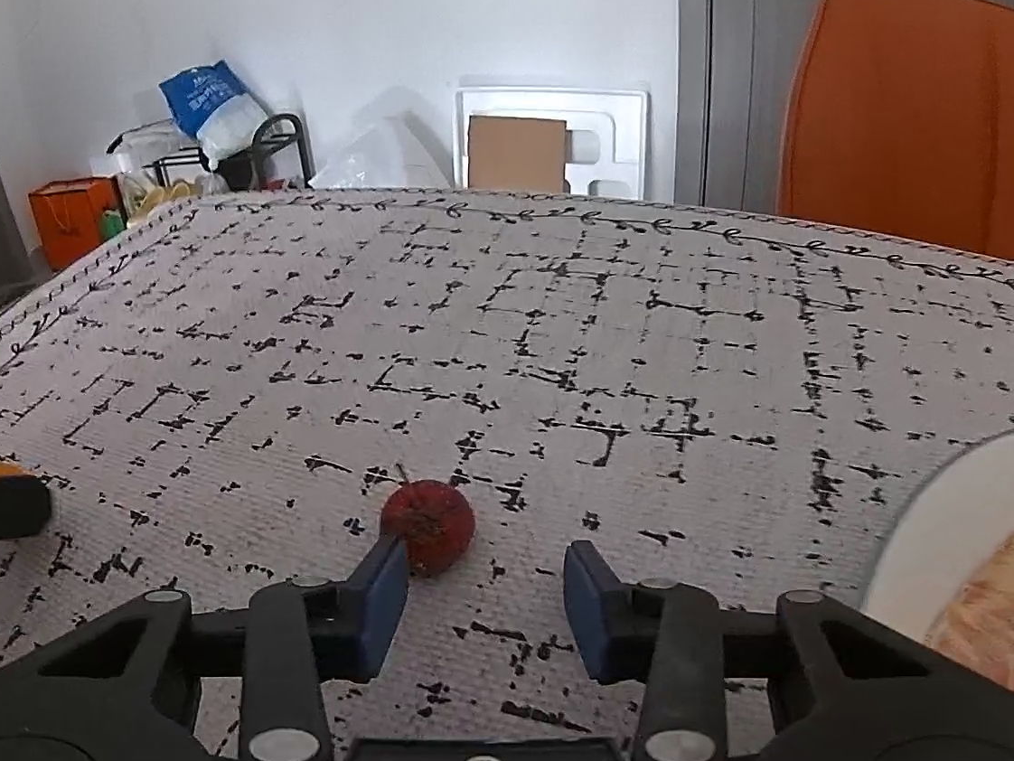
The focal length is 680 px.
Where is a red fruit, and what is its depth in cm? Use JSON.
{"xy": [431, 514], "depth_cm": 17.0}
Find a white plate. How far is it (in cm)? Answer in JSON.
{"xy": [989, 490], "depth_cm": 13.7}
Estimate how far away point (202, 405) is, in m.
0.24
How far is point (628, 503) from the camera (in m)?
0.19
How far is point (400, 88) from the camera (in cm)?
159.3
